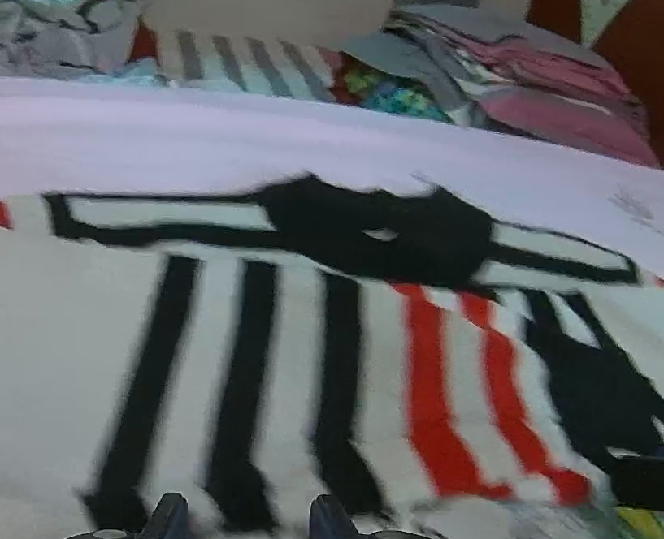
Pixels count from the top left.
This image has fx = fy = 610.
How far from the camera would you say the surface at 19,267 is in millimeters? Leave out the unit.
249
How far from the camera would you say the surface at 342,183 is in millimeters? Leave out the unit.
405
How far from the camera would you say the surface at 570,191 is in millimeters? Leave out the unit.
514
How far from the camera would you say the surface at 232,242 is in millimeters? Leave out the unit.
319
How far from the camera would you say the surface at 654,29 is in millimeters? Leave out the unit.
1327
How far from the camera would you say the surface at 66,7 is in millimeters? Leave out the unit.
1166
